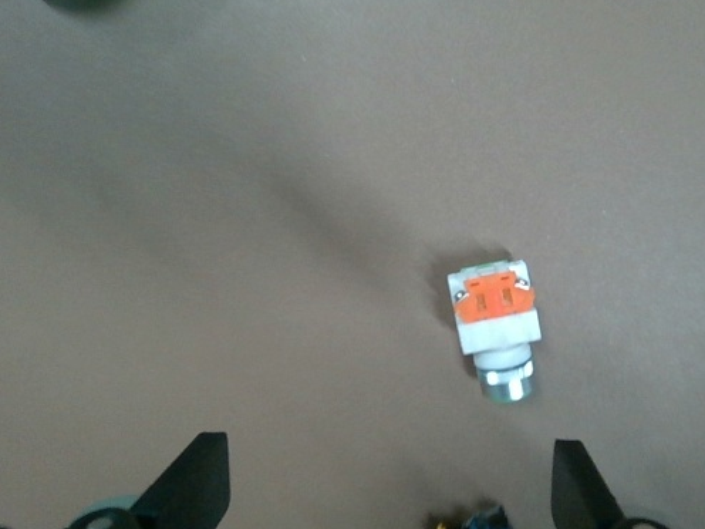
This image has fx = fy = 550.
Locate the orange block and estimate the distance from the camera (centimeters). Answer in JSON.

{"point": [498, 320], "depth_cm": 24.7}

